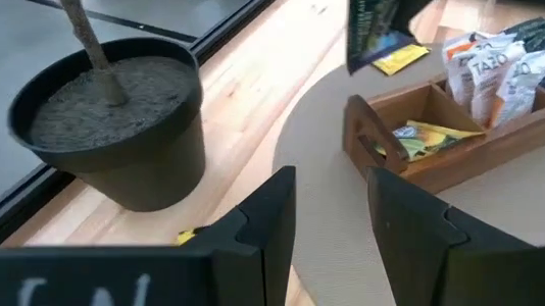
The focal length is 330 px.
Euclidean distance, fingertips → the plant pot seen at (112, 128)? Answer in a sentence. From the fingertips, the distance to the plant pot seen at (112, 128) comes to 173 mm.
